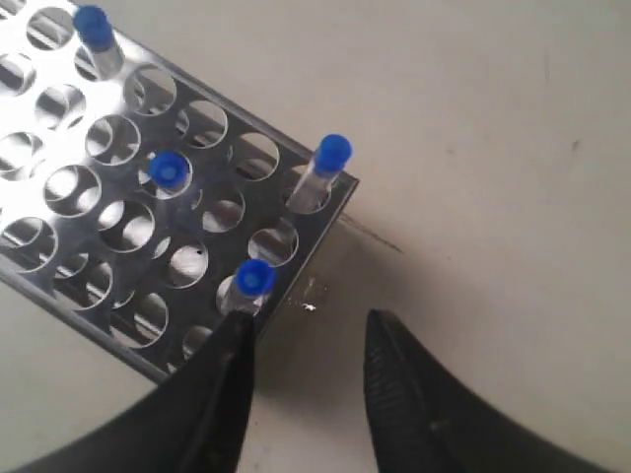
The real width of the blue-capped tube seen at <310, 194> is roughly 1.1 centimeters.
